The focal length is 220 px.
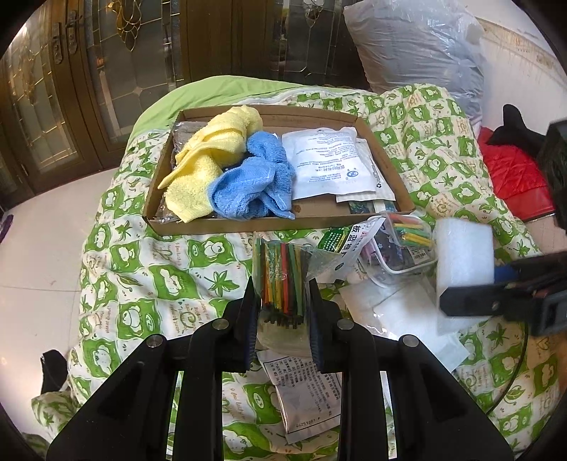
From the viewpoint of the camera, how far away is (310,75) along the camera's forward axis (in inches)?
34.37

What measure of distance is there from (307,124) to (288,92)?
89 millimetres

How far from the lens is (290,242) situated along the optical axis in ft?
0.734

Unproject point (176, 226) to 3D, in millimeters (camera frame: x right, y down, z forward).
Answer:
(-100, -6, 193)

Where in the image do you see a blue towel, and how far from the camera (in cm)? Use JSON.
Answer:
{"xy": [255, 181], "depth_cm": 18.0}

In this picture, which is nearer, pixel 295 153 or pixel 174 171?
pixel 174 171

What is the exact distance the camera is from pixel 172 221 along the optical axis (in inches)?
6.71

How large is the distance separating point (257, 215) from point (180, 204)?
69 millimetres

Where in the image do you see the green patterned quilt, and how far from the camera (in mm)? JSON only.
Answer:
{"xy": [141, 270], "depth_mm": 173}

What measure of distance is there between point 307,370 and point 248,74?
3.546 feet

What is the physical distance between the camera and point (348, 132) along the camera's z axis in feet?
0.888

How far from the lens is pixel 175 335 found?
0.146 m

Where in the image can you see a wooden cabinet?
[71,89]

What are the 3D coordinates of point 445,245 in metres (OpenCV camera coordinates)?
(0.103, 0.008, 0.108)

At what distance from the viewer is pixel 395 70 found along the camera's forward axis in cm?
37.9

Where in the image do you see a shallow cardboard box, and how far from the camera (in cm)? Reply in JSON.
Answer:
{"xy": [226, 225], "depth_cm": 20.3}

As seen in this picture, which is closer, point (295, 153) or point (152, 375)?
point (152, 375)

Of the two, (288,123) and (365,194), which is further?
(288,123)

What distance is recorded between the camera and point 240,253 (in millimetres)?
207

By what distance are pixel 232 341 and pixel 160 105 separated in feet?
1.502

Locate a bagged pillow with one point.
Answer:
[417,49]

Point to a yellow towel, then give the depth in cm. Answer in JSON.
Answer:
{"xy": [209, 156], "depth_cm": 19.3}

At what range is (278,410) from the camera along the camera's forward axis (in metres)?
0.124
